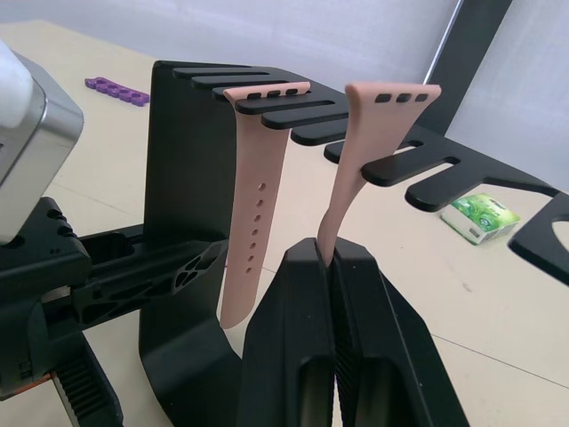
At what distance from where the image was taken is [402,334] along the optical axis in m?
0.063

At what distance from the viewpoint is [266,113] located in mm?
94

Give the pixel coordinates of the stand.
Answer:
[191,178]

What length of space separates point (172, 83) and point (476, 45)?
665 millimetres

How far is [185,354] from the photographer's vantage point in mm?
214

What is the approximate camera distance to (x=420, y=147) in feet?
0.270

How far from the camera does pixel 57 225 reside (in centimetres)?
11.6

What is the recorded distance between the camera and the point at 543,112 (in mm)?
646

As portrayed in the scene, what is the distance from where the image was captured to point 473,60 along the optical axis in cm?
62.4

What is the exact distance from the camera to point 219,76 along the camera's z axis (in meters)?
0.114

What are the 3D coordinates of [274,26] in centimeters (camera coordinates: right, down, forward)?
(-2.4, -37.7, 70.7)

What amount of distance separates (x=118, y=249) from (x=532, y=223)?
14.8 cm

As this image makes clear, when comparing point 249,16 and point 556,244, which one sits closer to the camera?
point 556,244

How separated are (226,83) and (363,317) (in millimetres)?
80

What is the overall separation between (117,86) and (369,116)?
0.505 meters

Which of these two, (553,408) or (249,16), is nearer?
(553,408)

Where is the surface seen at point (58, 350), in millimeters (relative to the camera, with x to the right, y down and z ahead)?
(-75, 45, 114)

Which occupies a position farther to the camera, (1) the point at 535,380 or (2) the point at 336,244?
(1) the point at 535,380
